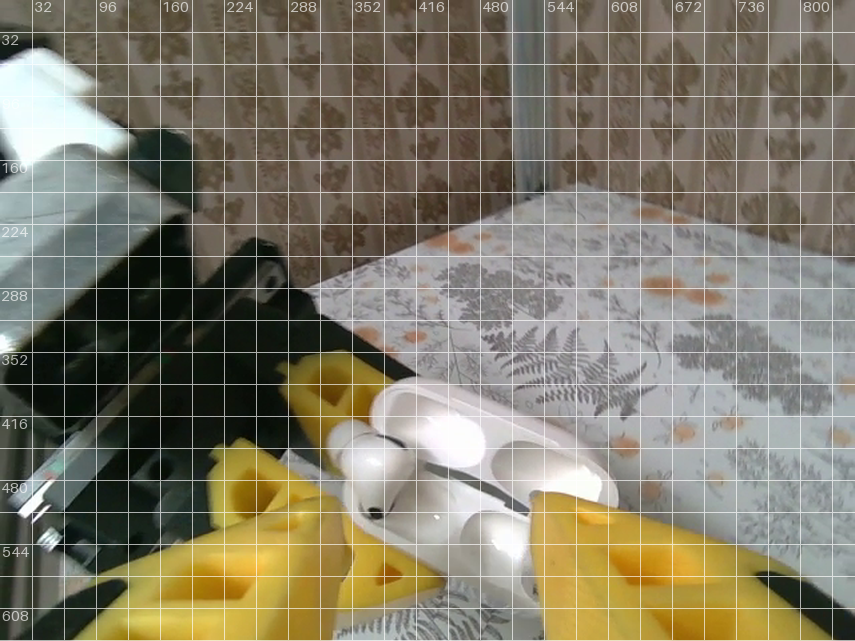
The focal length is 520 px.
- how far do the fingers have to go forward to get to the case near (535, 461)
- 2.4 centimetres
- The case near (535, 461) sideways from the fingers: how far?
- 2.3 centimetres to the right
